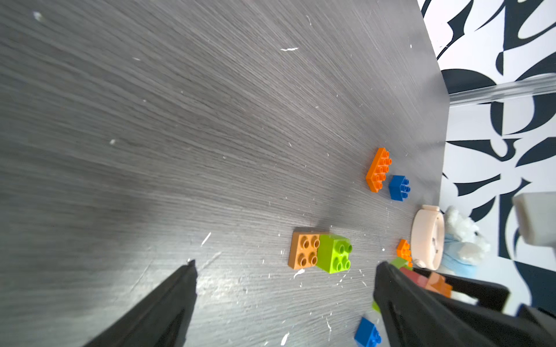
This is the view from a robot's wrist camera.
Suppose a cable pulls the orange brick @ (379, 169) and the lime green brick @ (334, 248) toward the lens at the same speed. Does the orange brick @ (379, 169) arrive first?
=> No
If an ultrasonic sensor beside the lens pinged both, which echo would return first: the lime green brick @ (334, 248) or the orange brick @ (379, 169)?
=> The lime green brick
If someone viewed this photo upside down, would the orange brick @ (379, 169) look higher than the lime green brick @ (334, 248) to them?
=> No
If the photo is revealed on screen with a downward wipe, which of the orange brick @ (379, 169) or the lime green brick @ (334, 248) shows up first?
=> The orange brick
